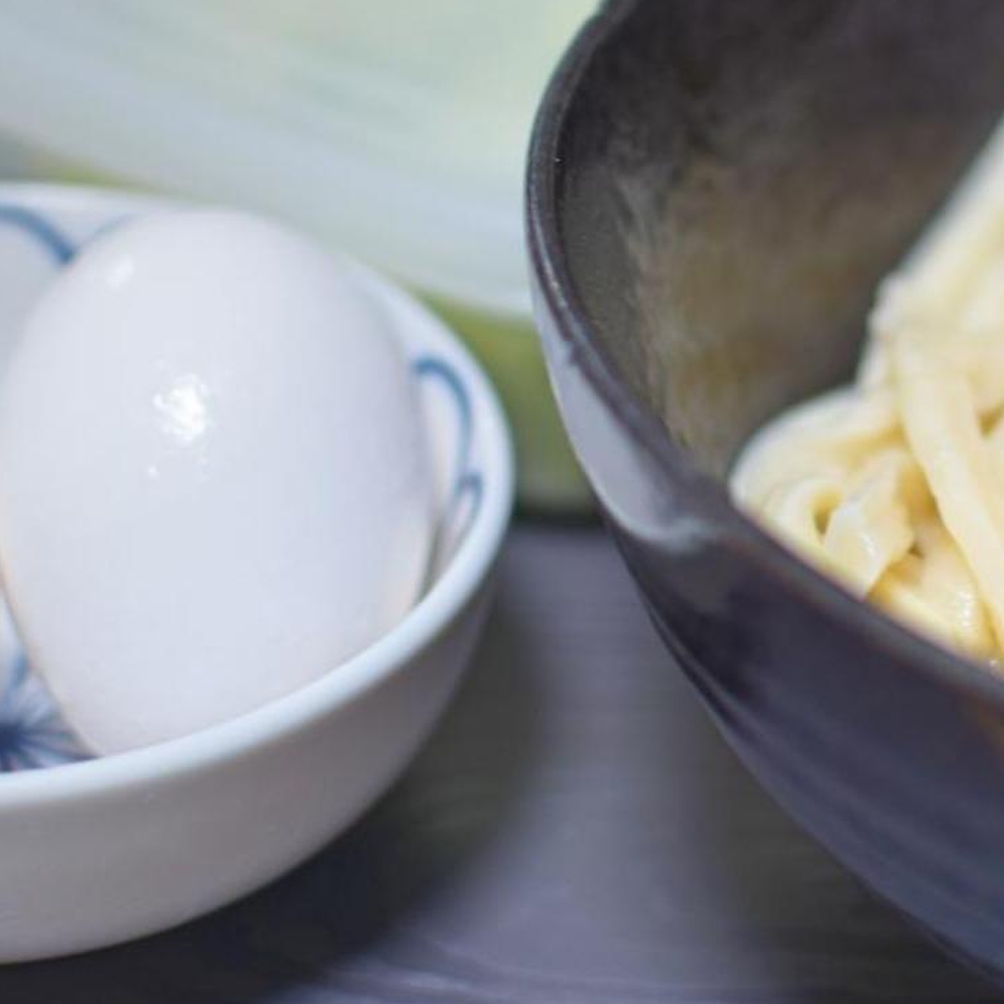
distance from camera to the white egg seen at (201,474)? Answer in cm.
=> ~39.7 centimeters
